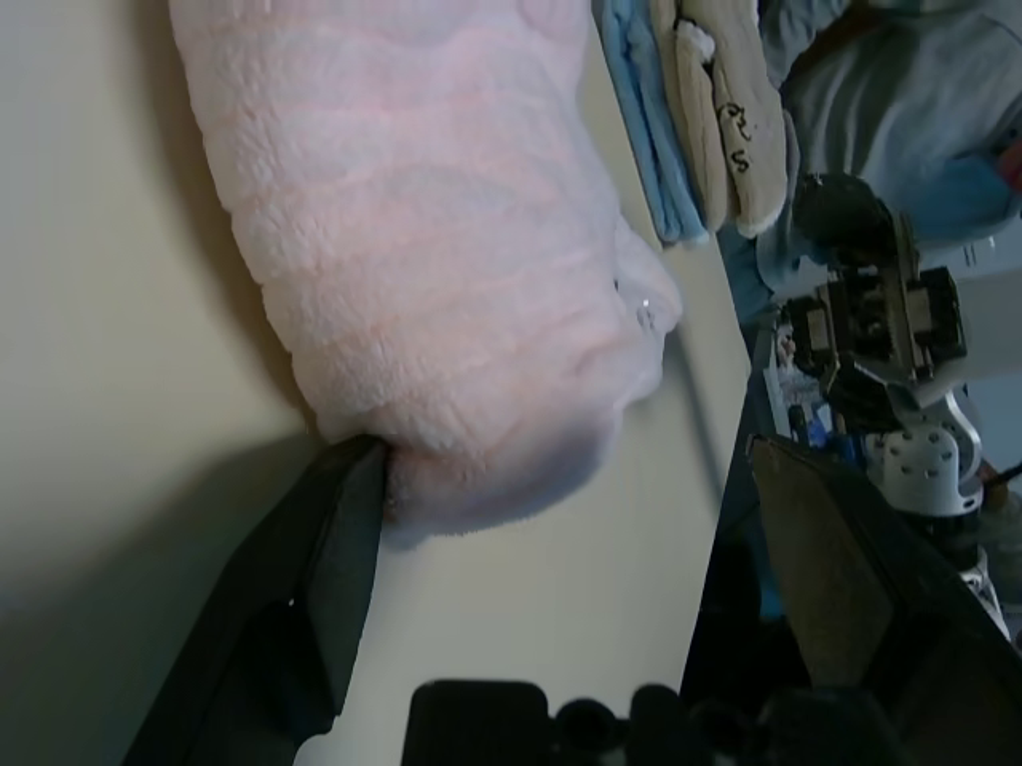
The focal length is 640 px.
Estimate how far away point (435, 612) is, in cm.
14.3
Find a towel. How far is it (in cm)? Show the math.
Location: (626, 27)
Opposite edges: (628, 127), (670, 116)
Apparent size = sqrt((670 - 628)^2 + (127 - 116)^2) = 43 px
Real size: about 2.8 cm
Distance from the camera = focal length * real size / apparent size = 640 * 2.8 / 43 = 41.7 cm
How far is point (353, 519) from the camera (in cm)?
9.7
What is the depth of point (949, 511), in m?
0.361
